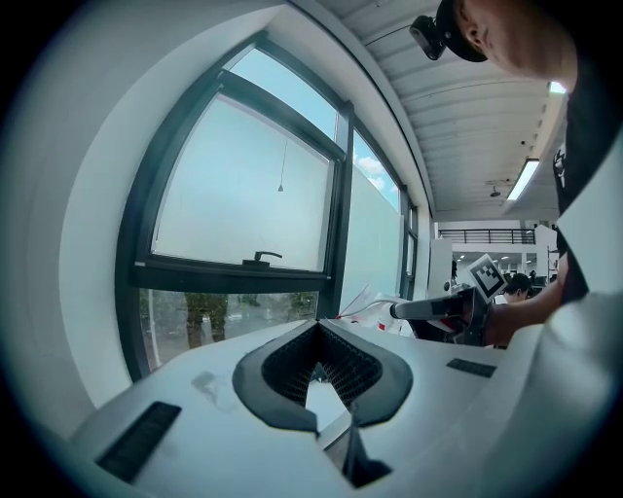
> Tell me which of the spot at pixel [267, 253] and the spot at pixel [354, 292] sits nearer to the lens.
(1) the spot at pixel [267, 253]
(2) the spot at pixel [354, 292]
1
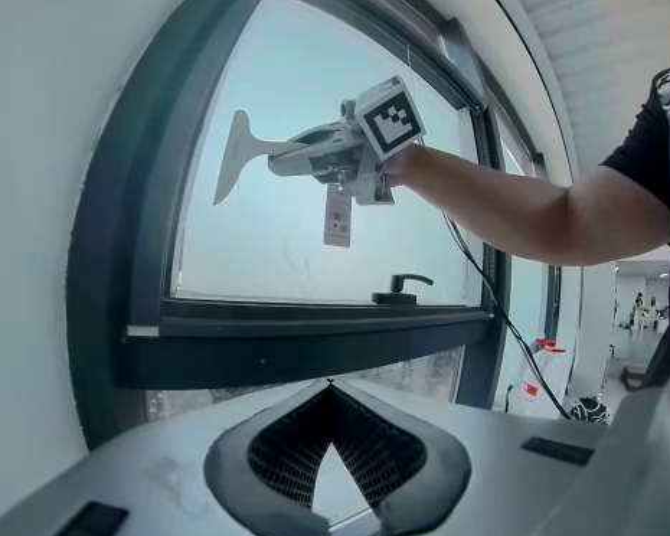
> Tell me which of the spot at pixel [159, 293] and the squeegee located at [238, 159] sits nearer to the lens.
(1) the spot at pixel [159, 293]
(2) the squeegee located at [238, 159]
1
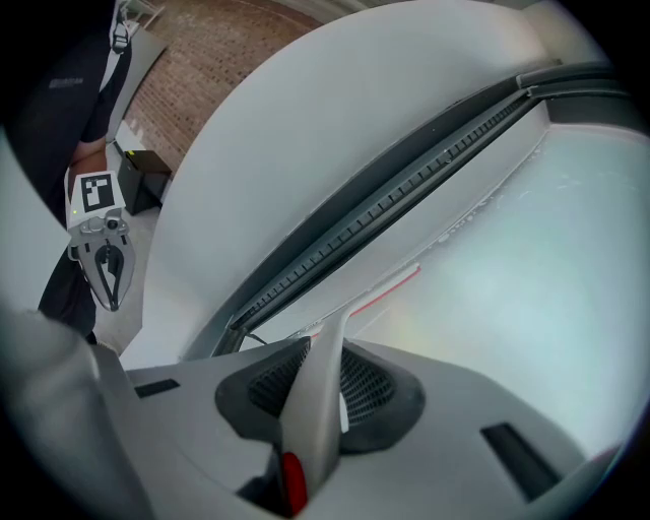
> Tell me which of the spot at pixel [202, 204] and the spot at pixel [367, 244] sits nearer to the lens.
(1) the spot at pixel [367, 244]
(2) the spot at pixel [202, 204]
1
